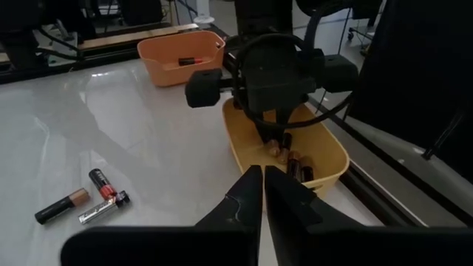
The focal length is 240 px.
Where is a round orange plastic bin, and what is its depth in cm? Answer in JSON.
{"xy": [199, 44], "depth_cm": 50.6}
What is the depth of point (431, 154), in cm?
141.6
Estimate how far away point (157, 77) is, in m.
0.431
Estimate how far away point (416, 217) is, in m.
0.238
